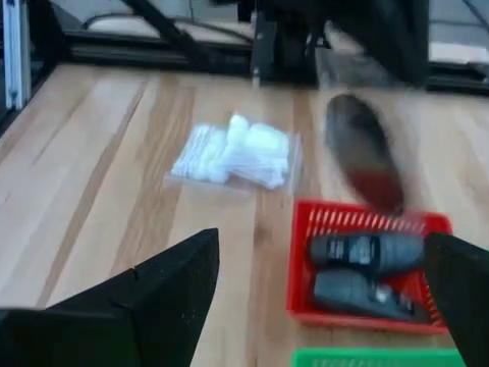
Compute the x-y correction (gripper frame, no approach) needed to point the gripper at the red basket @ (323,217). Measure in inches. Aligning the claw with the red basket @ (323,217) in the gripper's frame takes 1 inch right and 4 inches down.
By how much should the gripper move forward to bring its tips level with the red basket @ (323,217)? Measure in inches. Projected onto the approach axis, the distance from the fingertips to the red basket @ (323,217) comes to 8 inches.
